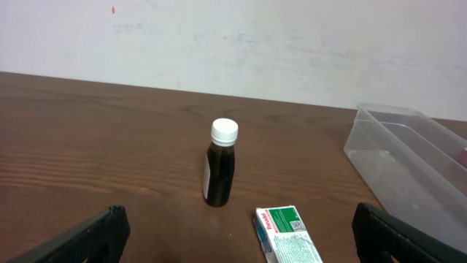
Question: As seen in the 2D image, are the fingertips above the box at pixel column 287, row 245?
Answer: yes

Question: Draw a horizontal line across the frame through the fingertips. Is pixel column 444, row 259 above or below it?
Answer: below

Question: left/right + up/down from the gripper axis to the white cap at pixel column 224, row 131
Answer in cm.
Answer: left by 1.1 cm, down by 4.2 cm

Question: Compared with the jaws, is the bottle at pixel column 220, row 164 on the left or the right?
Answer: left

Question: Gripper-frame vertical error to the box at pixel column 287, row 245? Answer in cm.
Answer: down by 13.8 cm

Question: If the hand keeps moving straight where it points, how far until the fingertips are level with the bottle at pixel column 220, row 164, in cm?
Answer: approx. 16.1 cm

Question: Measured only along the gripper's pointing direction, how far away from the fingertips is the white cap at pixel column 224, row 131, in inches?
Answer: approx. 6.4 in

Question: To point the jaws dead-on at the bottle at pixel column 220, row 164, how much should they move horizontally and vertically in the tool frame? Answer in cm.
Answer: left by 1.6 cm, down by 8.2 cm

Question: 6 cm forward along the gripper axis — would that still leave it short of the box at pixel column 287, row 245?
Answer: yes

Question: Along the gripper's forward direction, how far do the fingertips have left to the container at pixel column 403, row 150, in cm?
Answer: approx. 20.3 cm

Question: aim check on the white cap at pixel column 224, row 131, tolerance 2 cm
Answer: no

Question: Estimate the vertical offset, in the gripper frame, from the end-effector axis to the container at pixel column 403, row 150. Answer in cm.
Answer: down by 8.8 cm

